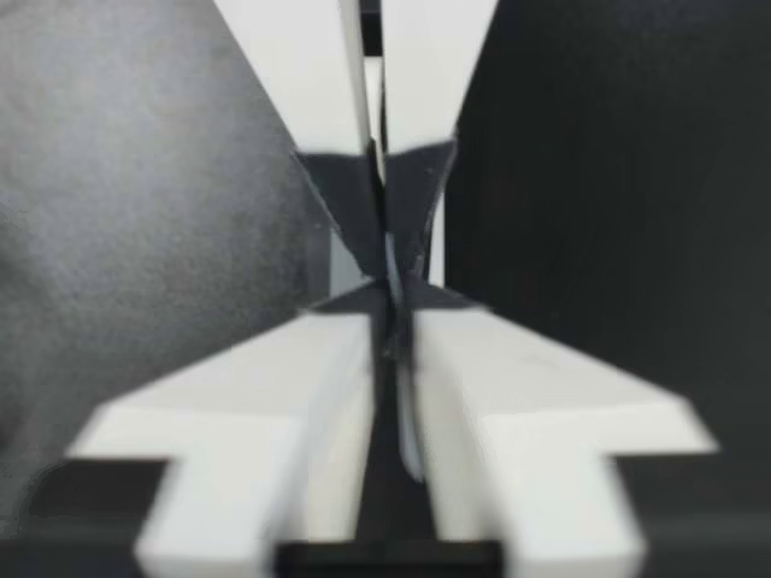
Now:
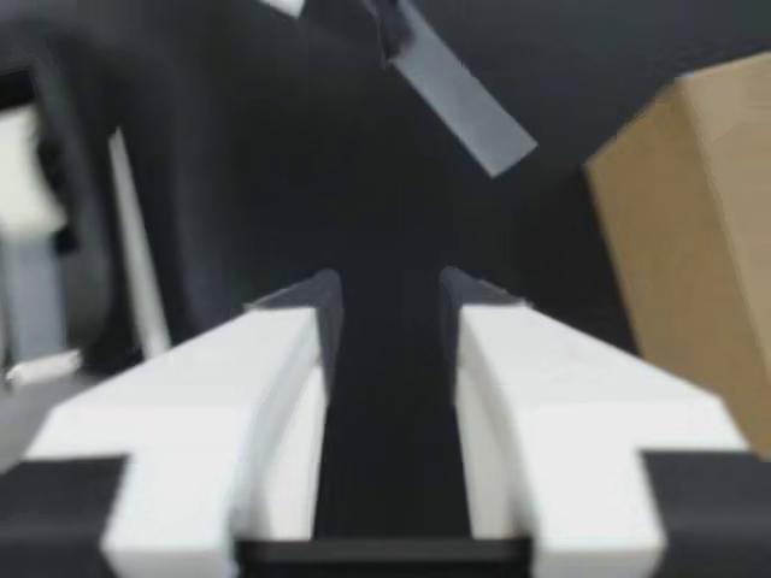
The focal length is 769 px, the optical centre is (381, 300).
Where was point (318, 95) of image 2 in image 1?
[673, 94]
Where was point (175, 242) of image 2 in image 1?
[469, 215]
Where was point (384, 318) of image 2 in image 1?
[661, 351]
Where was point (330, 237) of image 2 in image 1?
[633, 254]
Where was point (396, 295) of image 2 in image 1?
[682, 332]
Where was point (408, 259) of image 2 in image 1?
[709, 299]
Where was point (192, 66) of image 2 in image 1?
[542, 25]
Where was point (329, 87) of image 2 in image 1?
[688, 87]
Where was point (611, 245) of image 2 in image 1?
out of view
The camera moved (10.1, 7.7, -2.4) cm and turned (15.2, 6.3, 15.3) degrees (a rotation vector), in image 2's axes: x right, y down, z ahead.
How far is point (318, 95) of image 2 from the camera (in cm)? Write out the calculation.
Same point in image 1: (673, 94)
Lens distortion: small
Corrected for the turn = (673, 94) rotated by (-15.2, -6.3, -15.3) degrees = (537, 250)
Disparity in x = 537 − 318 = 219 px
Pixels from centre = 537 − 381 = 156 px
Depth = (focal length × move right − pixels from centre × move ahead) ÷ disparity = (769 × 10.1 − 156 × (-2.4)) ÷ 219 = (7766.9 − (-374.4)) ÷ 219 = 8141.3 ÷ 219 = 37.2 cm
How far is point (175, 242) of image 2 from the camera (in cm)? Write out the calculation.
Same point in image 1: (469, 215)
Lens distortion: small
Corrected for the turn = (469, 215) rotated by (-15.2, -6.3, -15.3) degrees = (387, 409)
Disparity in x = 387 − 175 = 212 px
Pixels from centre = 387 − 381 = 6 px
Depth = (focal length × move right − pixels from centre × move ahead) ÷ disparity = (769 × 10.1 − 6 × (-2.4)) ÷ 212 = (7766.9 − (-14.4)) ÷ 212 = 7781.3 ÷ 212 = 36.7 cm
